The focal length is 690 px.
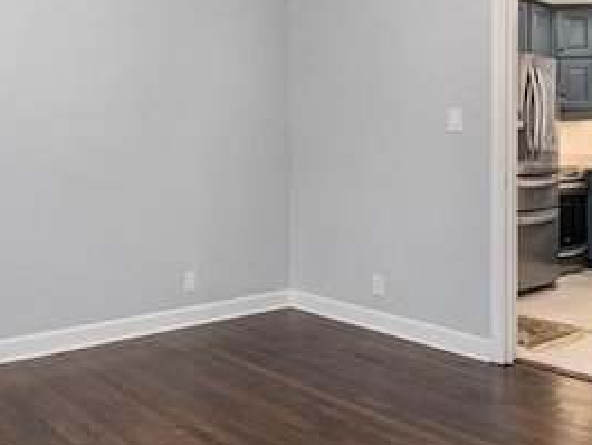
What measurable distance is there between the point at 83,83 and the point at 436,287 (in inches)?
89.7

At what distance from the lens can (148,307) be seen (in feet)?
13.4

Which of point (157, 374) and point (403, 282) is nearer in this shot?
point (157, 374)

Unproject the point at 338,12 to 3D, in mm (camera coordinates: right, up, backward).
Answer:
(251, 1336, -4405)

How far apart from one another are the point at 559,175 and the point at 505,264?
276 centimetres

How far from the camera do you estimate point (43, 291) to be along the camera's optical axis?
3588 mm

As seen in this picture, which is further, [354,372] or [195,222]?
[195,222]

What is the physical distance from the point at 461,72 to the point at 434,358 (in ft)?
5.04

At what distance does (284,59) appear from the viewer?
4.72 m

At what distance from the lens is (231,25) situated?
4396 millimetres

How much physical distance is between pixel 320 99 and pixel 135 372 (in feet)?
7.09

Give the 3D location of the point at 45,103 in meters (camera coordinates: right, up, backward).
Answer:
(-1.33, 0.63, -3.50)

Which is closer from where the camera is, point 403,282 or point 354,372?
point 354,372

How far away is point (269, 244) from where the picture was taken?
4.74 meters

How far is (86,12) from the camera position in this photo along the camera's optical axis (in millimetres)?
3639

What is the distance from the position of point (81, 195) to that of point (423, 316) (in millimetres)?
2062

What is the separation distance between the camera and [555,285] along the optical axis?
5.90m

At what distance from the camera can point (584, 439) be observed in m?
2.91

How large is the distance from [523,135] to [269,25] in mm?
2113

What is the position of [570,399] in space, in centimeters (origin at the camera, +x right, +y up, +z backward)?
(120, -78, -336)

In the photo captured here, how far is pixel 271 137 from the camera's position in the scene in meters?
4.70
